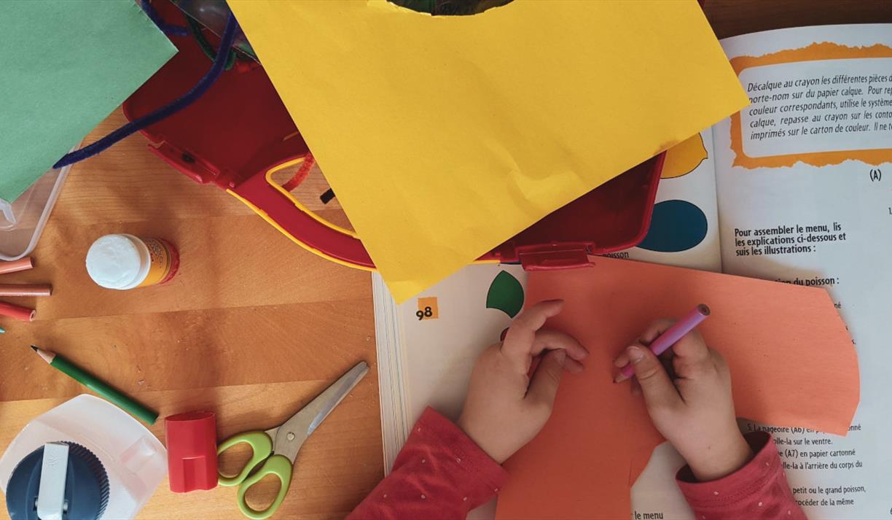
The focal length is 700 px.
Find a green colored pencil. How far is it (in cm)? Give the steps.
Position in the image: (98, 386)
Edge pixels: (31, 346), (155, 420)
Size in pixels = √((155 - 31)² + (420 - 346)²) = 144 px
Physical size ≈ 11.0 cm
Distance from the camera = focal length × physical size / size in pixels = 700 × 11.0 / 144 = 53.5 cm
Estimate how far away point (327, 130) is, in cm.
38.0
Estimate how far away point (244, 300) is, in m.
0.540
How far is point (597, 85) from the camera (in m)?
0.392
